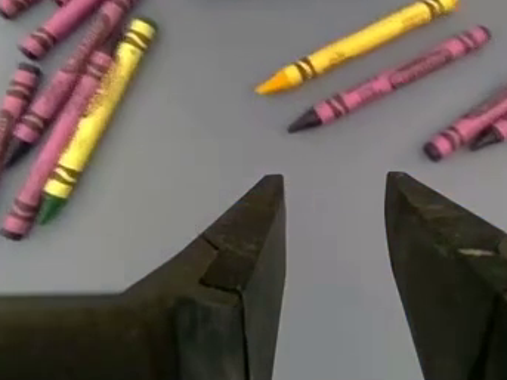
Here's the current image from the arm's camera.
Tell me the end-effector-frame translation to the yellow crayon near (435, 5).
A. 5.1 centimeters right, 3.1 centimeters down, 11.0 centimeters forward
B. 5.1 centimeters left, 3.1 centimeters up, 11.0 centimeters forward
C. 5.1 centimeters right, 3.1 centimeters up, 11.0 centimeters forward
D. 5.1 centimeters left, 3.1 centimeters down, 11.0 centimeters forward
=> C
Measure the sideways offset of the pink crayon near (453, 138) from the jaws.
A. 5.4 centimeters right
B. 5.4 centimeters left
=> A
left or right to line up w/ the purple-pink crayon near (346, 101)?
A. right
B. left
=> A
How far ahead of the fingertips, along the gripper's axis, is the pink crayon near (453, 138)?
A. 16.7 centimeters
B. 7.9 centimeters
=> B
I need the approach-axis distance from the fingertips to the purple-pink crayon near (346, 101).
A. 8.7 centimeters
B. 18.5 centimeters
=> A
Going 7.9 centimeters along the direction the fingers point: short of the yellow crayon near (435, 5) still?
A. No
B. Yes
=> B
